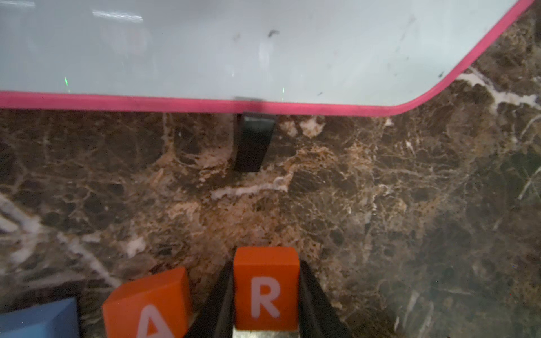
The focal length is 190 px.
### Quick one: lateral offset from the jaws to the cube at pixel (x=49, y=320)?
Left: 8.1 cm.

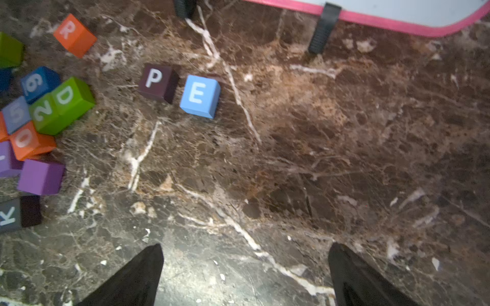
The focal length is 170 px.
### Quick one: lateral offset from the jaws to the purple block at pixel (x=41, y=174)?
Left: 20.1 cm.

